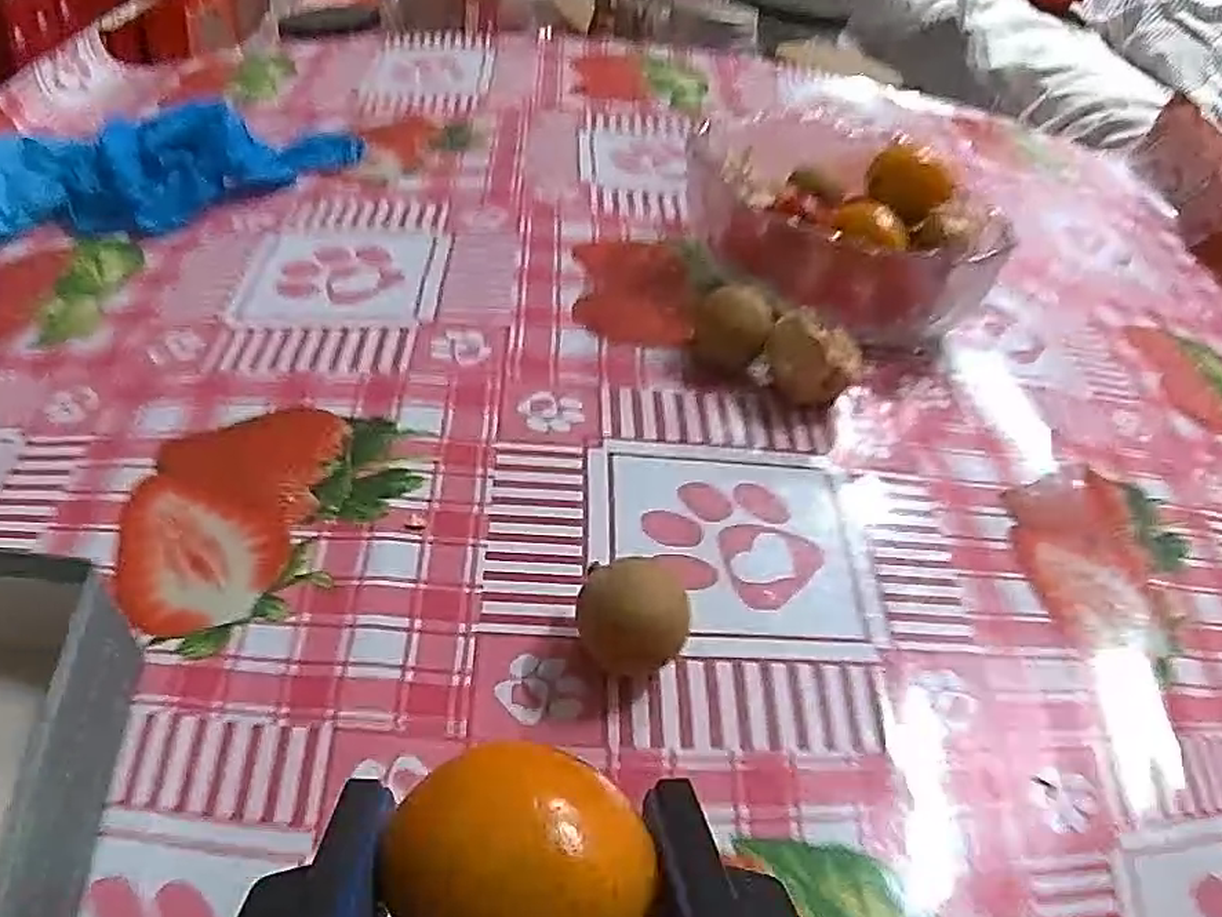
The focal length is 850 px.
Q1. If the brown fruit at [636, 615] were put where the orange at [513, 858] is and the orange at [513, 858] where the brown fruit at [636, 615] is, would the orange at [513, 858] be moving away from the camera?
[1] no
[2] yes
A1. 2

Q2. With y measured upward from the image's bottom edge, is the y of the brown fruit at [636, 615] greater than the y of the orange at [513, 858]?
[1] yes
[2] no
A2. 1

